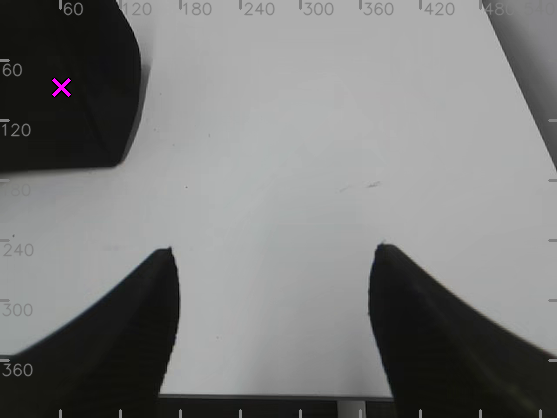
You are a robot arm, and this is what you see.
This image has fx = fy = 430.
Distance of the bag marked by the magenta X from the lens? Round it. 0.31 m
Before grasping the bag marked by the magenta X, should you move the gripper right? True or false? False
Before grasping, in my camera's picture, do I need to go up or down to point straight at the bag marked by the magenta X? Up
